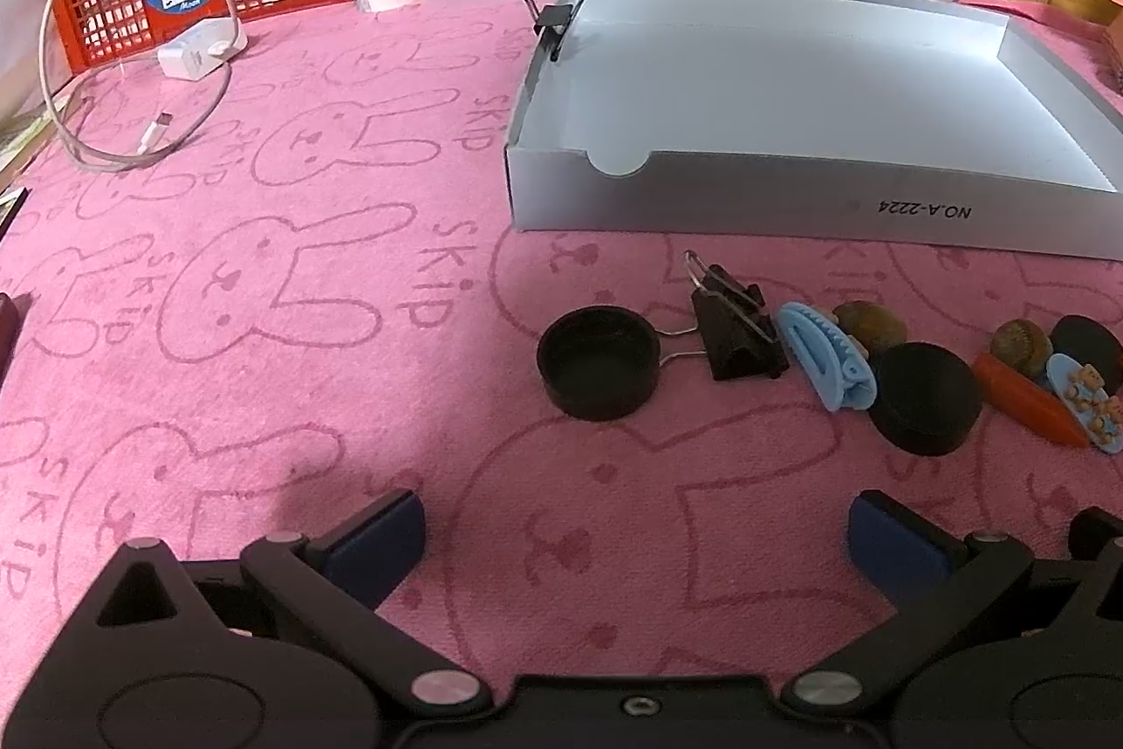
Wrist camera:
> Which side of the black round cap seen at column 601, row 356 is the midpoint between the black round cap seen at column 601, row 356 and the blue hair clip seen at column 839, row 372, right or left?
right
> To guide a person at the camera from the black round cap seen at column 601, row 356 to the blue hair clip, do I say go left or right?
right
